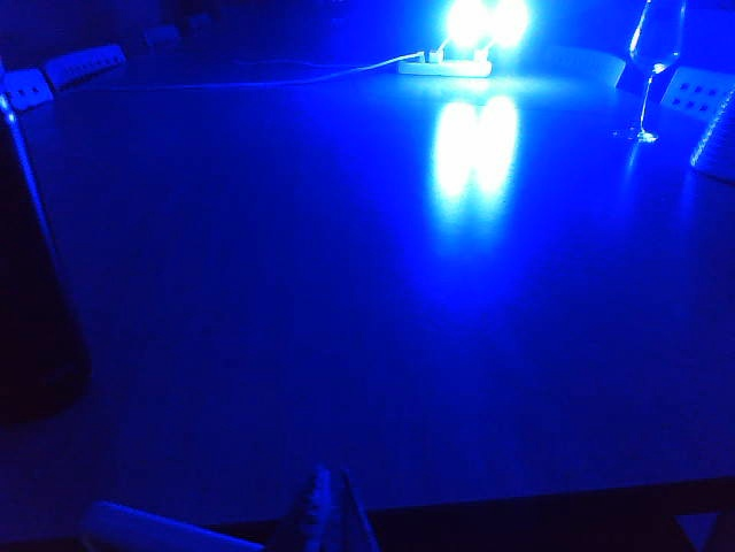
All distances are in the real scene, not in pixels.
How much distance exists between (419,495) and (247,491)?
8.6 cm

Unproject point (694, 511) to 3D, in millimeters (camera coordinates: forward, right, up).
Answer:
(262, 160, -119)

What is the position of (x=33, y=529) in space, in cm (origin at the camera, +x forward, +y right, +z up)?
(24.5, -16.0, -12.0)

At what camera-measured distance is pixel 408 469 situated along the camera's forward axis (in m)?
0.27

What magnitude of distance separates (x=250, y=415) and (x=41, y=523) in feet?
0.36

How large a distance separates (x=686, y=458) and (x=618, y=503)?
52 mm

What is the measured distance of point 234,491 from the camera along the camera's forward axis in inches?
10.28

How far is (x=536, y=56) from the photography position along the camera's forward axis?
5.421ft

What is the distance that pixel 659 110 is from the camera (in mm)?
1048

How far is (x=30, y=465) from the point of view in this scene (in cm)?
27.7

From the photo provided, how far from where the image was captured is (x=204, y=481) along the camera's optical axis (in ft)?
0.88

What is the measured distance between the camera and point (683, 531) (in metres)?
0.26

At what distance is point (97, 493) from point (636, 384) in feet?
1.03

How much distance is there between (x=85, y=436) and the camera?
0.29 metres

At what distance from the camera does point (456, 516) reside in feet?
0.84

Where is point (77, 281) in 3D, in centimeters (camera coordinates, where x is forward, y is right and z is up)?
(45.8, -25.9, -0.6)

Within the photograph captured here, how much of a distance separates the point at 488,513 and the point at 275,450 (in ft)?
0.38

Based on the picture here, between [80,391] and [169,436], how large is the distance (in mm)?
75
